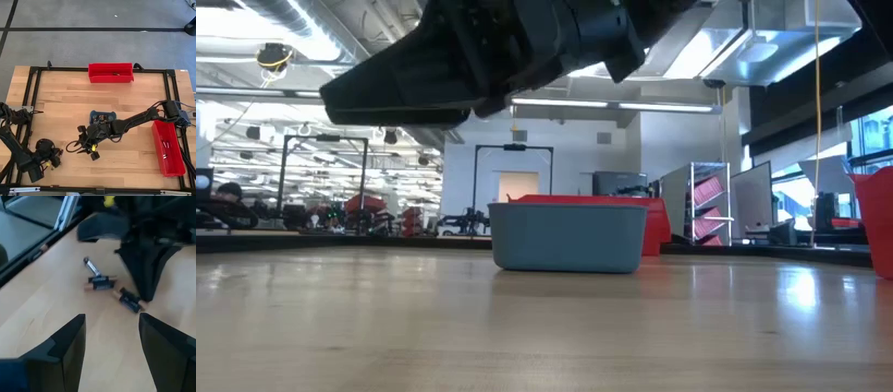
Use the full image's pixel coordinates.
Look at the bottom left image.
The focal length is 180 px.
Question: What's the along-axis gap between the gripper tips and the batteries at (102, 282)? A rough figure will do.
Answer: ~15 centimetres

